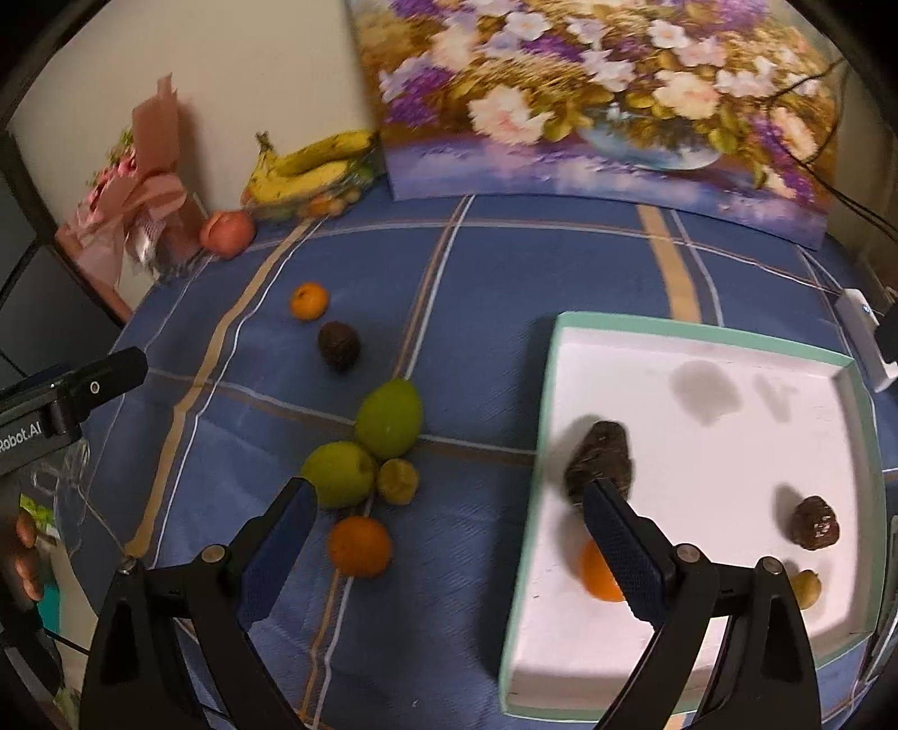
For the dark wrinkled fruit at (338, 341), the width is 0.031 metres.
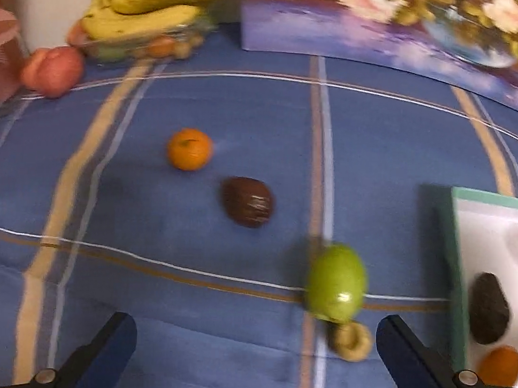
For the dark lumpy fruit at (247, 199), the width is 0.035 metres.
